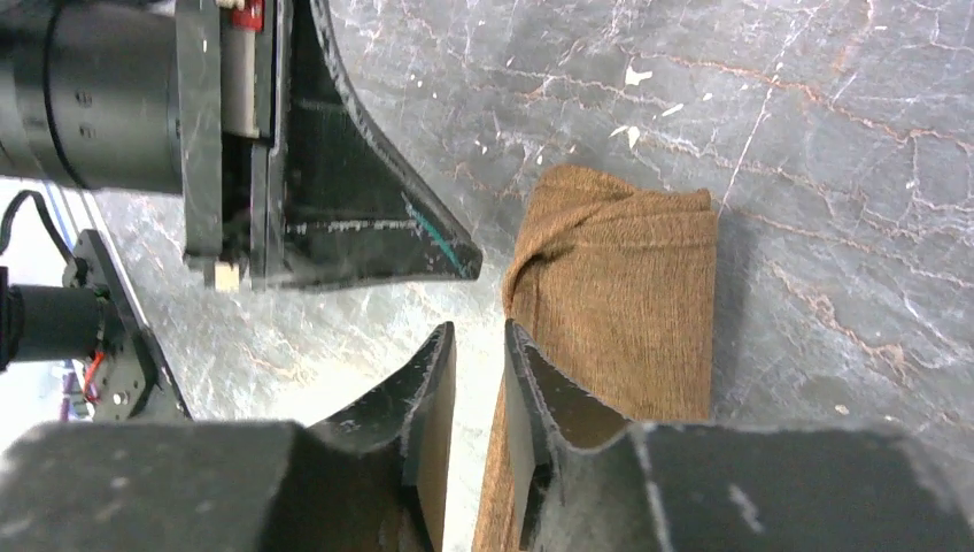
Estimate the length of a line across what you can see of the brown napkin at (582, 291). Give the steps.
Actual span ~ 7.7 cm
Endpoints: (503, 288), (712, 297)
Apparent span = sqrt((712 - 503)**2 + (297 - 288)**2) = 209 px
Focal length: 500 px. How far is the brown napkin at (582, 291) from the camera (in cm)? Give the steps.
Depth = focal length * actual span / apparent span = 500 * 7.7 / 209 = 18.4 cm
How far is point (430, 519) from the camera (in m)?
0.076
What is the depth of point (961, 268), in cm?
14.6
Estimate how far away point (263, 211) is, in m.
0.152
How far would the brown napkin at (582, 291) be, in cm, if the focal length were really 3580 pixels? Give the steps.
Depth = focal length * actual span / apparent span = 3580 * 7.7 / 209 = 131.9 cm
